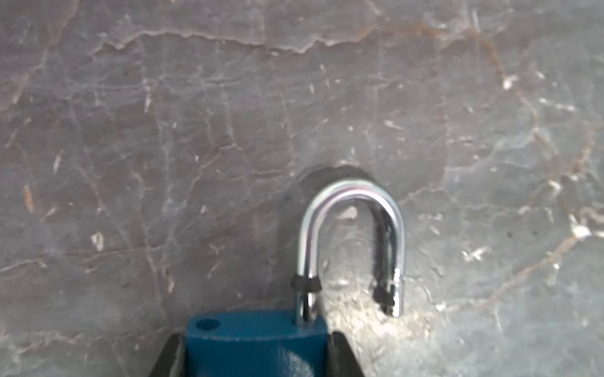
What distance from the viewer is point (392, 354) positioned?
0.113m

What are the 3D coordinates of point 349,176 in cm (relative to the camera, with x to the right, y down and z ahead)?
(1.3, -0.4, 10.2)

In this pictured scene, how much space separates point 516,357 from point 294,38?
0.370 ft

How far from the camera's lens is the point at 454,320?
4.56 inches

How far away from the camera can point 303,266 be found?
0.099m

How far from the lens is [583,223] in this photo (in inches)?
4.71

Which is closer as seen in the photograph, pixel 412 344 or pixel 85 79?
pixel 85 79

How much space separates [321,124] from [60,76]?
0.072 metres

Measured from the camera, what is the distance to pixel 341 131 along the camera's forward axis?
0.328 feet

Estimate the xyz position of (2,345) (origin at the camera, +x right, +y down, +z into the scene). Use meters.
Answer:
(-0.084, 0.041, 0.089)

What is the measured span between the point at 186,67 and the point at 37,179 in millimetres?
50

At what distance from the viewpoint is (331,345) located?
90 mm

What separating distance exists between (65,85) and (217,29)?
43 mm

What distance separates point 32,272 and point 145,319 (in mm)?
33

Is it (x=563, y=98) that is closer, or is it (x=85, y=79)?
(x=85, y=79)

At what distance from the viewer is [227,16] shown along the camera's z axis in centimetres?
8.8

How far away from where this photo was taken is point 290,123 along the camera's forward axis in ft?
0.317

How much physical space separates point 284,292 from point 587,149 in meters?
0.098

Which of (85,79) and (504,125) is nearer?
(85,79)

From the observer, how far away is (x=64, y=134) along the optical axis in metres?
0.084

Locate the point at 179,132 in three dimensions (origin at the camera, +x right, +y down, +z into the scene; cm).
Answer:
(-3.4, -1.5, 9.0)
